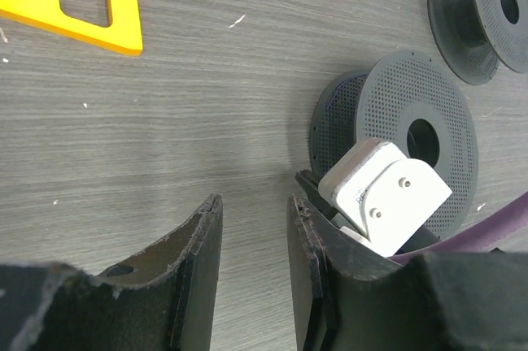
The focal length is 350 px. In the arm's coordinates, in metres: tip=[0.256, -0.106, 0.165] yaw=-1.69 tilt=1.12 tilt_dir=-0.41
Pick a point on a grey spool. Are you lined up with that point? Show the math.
Grey spool: at (413, 111)
Where the gripper would land if lowered vertically: (161, 206)
Gap right in the picture ~ 0.230 m
Gap up in the picture ~ 0.097 m
Picture right, in the arm's axes = (cos(yaw), sin(yaw)) = (cos(-1.69), sin(-1.69)) = (-0.119, -0.993)
Picture up, in the arm's axes = (-sin(yaw), cos(yaw)) = (0.993, -0.119)
Move = gap right * picture right + gap up * picture up = 0.230 * (-0.119, -0.993) + 0.097 * (0.993, -0.119) = (0.069, -0.240) m
New position = tip + move = (0.256, -0.106) + (0.069, -0.240) = (0.325, -0.346) m
Distance to move = sqrt(0.069**2 + (-0.240)**2) = 0.250 m
Lined up (within 0.02 m)? 0.250 >= 0.02, so no
